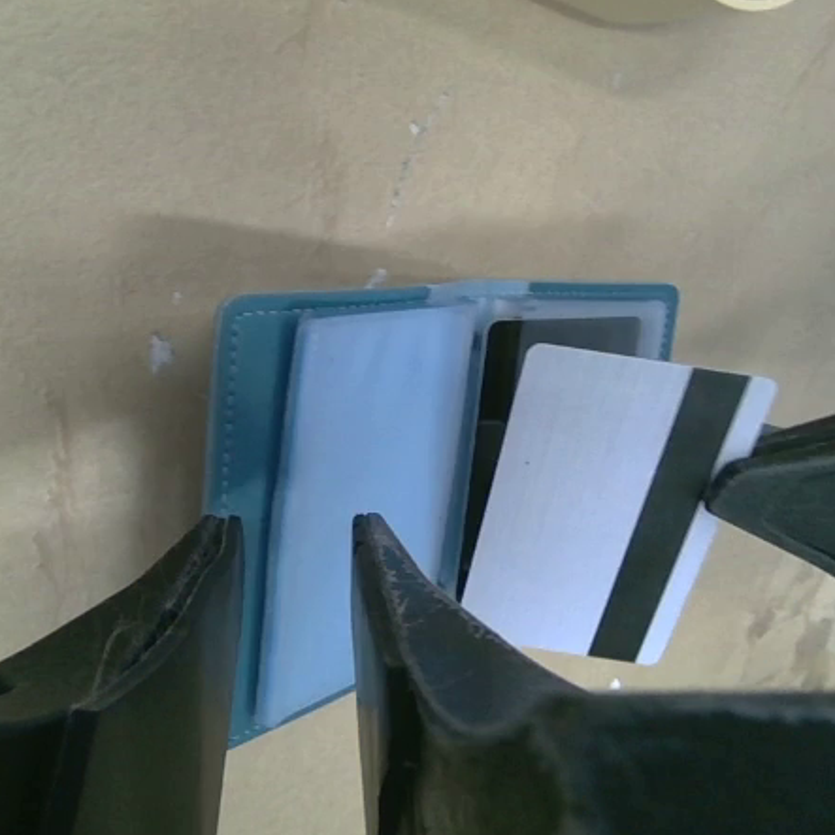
- What lateral correction lines the TCP up with the thin striped card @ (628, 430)?
- Right by 2.9 in
- How far should the end effector advance along its axis to be level with the thin striped card?
- 1.5 in
